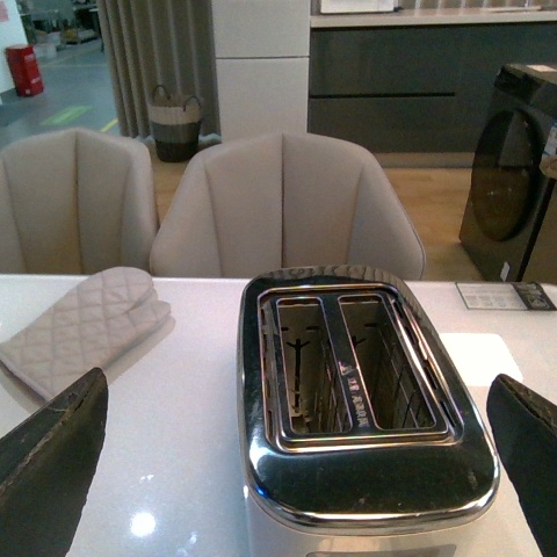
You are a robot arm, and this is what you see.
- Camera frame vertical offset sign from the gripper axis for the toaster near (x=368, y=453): down
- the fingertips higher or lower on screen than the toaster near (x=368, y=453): higher
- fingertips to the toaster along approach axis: 4 inches
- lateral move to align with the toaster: 2 inches to the right
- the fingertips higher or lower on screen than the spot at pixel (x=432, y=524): higher
